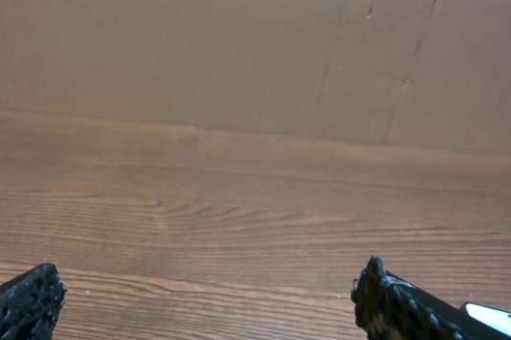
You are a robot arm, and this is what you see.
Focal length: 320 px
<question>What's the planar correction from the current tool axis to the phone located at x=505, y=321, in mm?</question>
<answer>Right by 257 mm; down by 169 mm.</answer>
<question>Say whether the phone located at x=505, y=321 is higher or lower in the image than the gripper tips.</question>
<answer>Lower.</answer>
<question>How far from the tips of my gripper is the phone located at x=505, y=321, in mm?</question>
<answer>330 mm.</answer>
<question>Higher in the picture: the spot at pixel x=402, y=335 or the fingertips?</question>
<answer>The fingertips.</answer>
